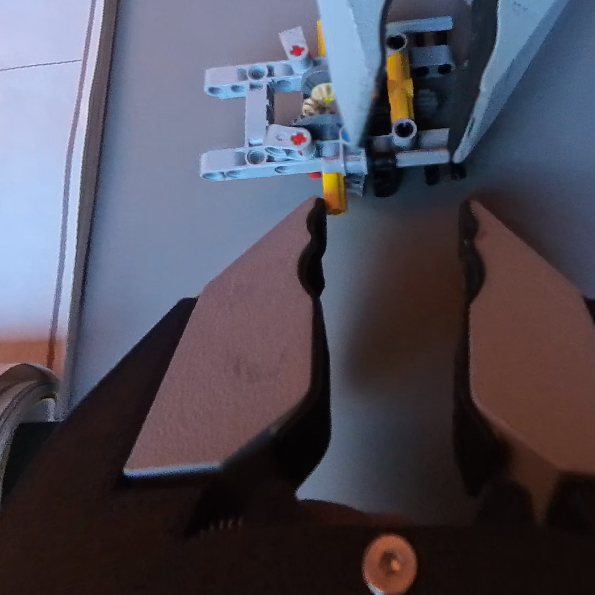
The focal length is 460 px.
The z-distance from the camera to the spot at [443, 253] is 0.144 m.
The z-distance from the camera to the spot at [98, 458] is 0.075 m.
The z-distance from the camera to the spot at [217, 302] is 0.098 m.
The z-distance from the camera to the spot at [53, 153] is 0.196 m.
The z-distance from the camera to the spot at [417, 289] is 0.145 m.
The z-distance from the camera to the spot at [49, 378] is 0.179 m.
